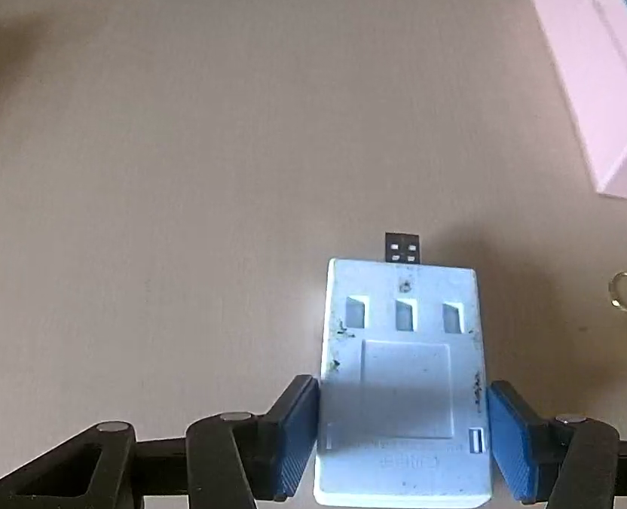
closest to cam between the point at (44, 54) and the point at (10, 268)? point at (10, 268)
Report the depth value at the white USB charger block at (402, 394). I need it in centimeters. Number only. 14.0
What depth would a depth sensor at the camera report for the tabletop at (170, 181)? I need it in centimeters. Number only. 21.7
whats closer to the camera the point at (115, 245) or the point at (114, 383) point at (114, 383)
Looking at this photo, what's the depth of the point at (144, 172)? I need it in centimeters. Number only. 21.8
